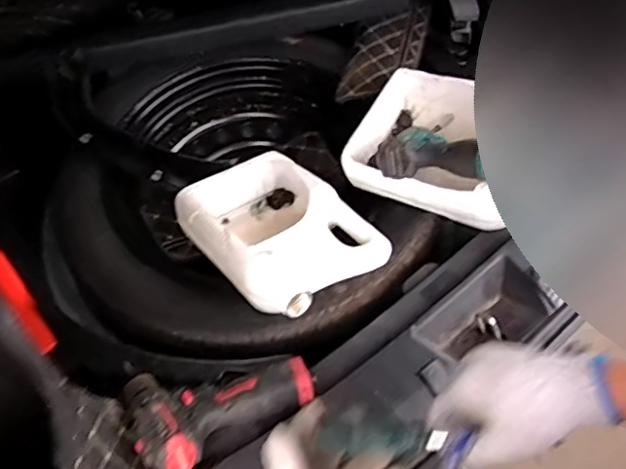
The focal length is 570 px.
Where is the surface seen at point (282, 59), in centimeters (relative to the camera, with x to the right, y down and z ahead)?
(-5.7, -33.1, 107.1)

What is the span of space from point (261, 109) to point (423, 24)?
0.351 metres

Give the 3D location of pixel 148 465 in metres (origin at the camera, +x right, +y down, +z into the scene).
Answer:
(-0.178, 0.250, 0.613)

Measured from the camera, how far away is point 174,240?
3.045ft

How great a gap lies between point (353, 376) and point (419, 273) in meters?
0.217

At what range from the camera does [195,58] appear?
3.616ft

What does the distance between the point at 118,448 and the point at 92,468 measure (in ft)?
0.136

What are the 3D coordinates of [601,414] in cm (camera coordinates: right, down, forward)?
(20.3, 12.7, 39.8)

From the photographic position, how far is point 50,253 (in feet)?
3.187

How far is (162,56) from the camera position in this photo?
1.151 m

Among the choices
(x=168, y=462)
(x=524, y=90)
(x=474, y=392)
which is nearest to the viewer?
(x=474, y=392)

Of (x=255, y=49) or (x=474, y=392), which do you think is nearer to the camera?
(x=474, y=392)

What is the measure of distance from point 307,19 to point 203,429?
0.769 meters

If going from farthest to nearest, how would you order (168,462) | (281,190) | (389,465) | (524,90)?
(524,90) → (281,190) → (168,462) → (389,465)

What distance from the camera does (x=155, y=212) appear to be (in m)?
0.958

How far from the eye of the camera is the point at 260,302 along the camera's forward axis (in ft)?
2.460

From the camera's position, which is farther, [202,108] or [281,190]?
[202,108]

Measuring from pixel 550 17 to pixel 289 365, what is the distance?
844mm

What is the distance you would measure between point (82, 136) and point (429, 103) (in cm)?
58.9

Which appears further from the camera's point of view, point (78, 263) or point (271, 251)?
point (78, 263)

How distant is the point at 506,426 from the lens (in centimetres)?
41.0

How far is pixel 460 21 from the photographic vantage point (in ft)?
3.373

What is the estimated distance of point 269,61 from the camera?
1069 mm
